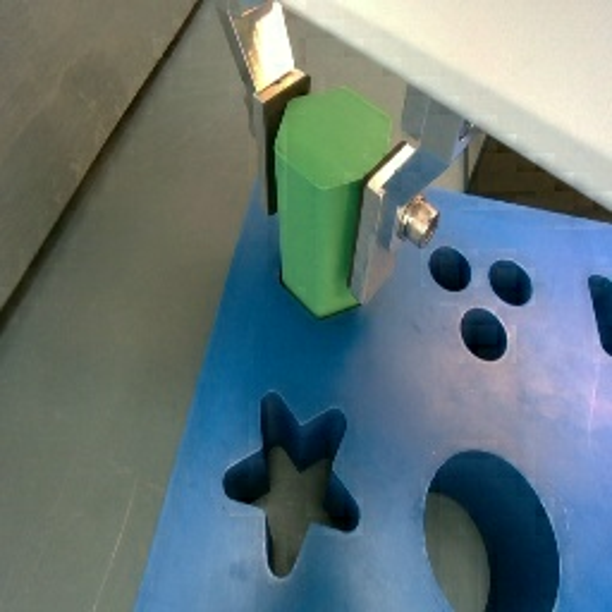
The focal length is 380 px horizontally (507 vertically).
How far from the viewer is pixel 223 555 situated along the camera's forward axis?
11.7 centimetres

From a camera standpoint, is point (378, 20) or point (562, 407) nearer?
point (378, 20)

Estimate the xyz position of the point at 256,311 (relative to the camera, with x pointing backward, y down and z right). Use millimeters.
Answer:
(-156, 1, -17)

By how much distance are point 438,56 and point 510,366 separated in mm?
108

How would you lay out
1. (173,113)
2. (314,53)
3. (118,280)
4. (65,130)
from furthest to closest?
(314,53)
(173,113)
(65,130)
(118,280)

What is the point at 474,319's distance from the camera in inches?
6.28

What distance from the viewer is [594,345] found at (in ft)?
0.492

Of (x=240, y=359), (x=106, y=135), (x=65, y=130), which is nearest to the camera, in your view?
(x=240, y=359)

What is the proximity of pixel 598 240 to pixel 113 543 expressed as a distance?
0.811 ft

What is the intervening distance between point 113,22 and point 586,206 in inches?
13.48

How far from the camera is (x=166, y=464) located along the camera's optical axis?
180 millimetres

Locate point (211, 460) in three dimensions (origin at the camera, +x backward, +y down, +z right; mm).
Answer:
(-130, 40, -30)

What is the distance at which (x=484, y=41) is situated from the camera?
0.220ft

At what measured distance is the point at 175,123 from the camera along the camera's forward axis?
282 mm

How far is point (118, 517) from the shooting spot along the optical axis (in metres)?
0.170

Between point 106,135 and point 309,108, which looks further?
point 106,135

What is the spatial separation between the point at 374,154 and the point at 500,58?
5.4cm

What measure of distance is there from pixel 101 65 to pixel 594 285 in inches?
12.56

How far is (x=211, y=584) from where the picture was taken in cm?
11.4

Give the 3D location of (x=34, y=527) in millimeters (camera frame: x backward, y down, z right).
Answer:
(-167, 74, -119)

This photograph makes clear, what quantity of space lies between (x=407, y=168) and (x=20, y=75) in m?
0.246

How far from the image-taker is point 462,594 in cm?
15.6

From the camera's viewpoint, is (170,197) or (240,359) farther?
(170,197)
